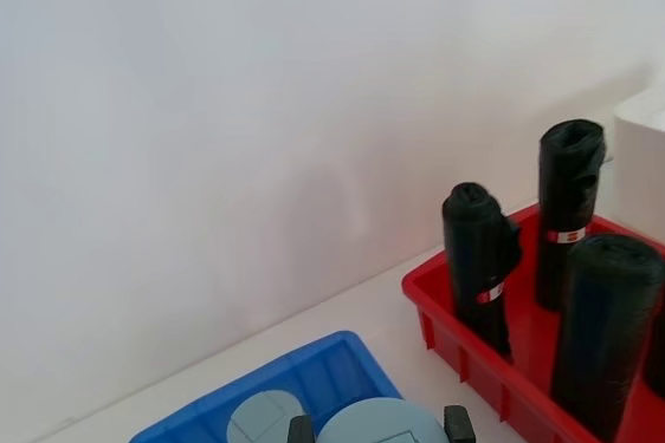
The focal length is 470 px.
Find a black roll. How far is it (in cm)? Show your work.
Pixel: (573, 148)
Edge pixels: (539, 214), (591, 215)
Span in pixels = √((591 - 539)² + (215 - 214)²) = 52 px
Real span ≈ 3.6 cm
Distance from the camera = focal length · real span / span in pixels = 470 · 3.6 / 52 = 32.5 cm
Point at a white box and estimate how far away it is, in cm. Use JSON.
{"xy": [654, 176], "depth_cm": 42.0}
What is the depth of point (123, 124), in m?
0.323
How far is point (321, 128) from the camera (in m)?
0.395
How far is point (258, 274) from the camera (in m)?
0.439
